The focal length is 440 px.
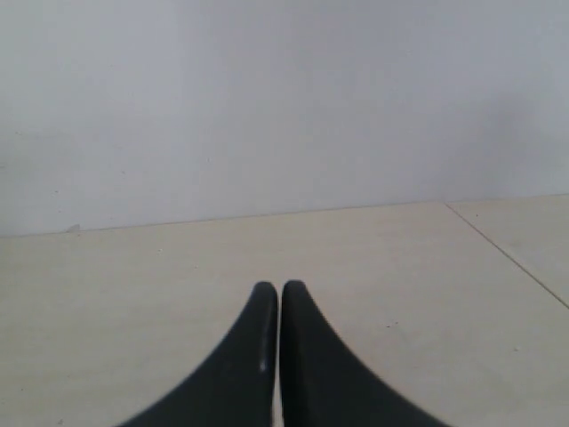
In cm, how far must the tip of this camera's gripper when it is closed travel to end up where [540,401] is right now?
34.3

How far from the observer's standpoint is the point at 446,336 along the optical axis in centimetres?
43.1

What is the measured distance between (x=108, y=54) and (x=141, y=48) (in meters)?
0.044

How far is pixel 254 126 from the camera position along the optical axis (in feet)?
2.072

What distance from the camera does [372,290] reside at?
505 mm

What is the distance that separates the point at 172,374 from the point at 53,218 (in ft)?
1.236

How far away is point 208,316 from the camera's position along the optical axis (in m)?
0.469

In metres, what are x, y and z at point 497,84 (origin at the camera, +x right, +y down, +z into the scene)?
(0.310, -0.159, 0.641)

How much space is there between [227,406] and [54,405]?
383 mm

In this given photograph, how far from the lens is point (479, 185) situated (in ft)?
2.351

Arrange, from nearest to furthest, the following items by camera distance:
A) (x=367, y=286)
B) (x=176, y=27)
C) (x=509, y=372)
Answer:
(x=509, y=372)
(x=367, y=286)
(x=176, y=27)

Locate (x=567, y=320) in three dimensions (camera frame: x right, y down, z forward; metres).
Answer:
(0.288, 0.127, 0.447)

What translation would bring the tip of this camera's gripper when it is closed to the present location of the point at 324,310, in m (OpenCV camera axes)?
(0.045, 0.093, 0.353)

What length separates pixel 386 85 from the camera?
24.57 inches

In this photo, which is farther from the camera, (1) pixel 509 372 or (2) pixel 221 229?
(2) pixel 221 229

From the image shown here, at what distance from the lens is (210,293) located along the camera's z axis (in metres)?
0.509

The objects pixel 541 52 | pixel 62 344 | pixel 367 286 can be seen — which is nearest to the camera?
pixel 62 344

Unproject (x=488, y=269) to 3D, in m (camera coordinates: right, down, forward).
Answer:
(0.250, 0.092, 0.539)

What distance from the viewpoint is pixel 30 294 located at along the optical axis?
0.517 m

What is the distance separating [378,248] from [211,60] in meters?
0.336

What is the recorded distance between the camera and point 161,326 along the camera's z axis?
45.6 cm

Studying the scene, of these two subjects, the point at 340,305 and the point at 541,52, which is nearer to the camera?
the point at 340,305

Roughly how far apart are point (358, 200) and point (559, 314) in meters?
0.320

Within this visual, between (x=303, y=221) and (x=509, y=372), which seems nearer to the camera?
(x=509, y=372)

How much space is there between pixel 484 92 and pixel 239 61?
0.358m

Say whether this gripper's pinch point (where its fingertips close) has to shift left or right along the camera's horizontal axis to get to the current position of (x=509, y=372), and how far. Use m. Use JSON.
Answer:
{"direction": "right", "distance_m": 0.199}

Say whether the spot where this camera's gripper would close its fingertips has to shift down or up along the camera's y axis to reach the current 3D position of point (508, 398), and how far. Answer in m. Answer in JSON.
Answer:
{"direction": "down", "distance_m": 0.135}
